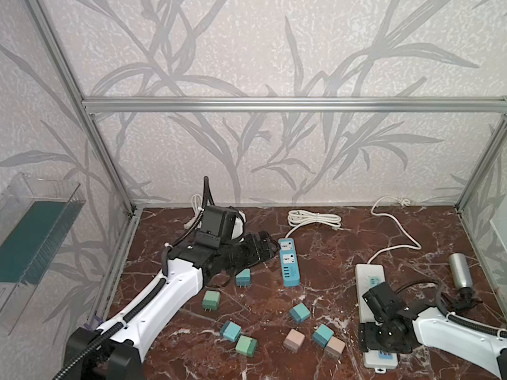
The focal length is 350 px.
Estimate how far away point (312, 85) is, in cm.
96.1
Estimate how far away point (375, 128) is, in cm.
106.7
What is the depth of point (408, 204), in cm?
127.2
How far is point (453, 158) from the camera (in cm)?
114.8
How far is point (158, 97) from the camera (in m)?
0.969
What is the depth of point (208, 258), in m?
0.608
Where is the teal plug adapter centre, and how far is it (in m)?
(300, 312), 0.959 m
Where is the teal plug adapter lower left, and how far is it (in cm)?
(231, 330), 92.5 cm
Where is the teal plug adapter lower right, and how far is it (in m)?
(323, 334), 0.918 m
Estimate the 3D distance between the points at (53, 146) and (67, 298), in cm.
39.8
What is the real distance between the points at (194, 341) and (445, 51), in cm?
99.3
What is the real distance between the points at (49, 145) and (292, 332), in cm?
77.7
